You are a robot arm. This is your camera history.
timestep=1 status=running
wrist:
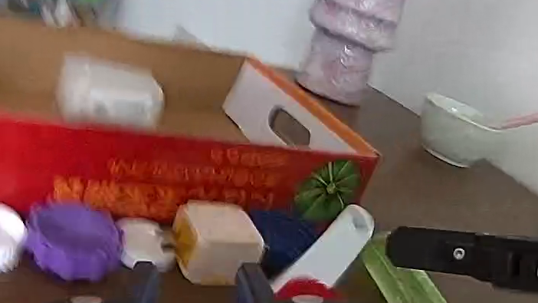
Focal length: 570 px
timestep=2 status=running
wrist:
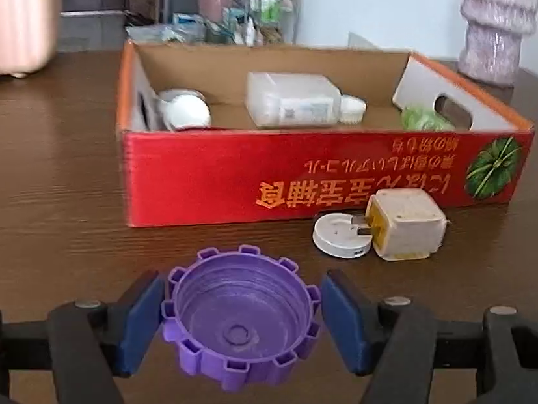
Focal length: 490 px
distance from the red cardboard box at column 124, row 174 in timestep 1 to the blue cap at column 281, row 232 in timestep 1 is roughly 4.3 inches
